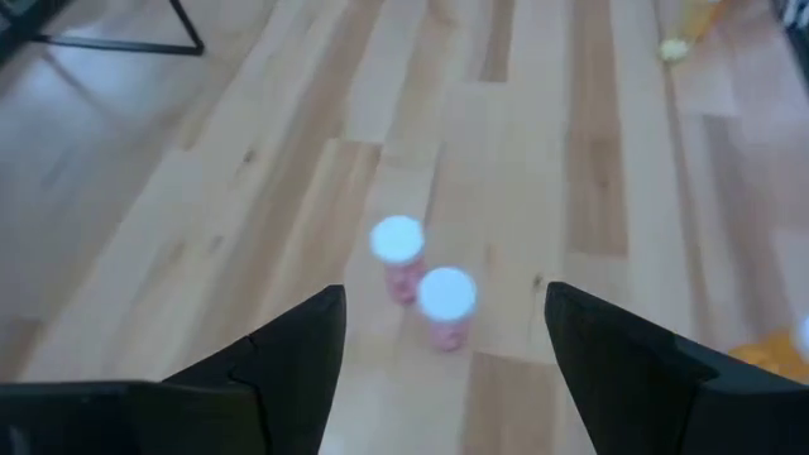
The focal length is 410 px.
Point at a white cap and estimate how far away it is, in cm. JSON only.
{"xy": [448, 290], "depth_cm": 18.7}
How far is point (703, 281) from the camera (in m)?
0.24
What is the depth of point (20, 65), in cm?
40.2
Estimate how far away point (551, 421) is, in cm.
21.1
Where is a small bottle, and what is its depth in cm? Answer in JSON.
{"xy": [397, 234], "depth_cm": 20.4}
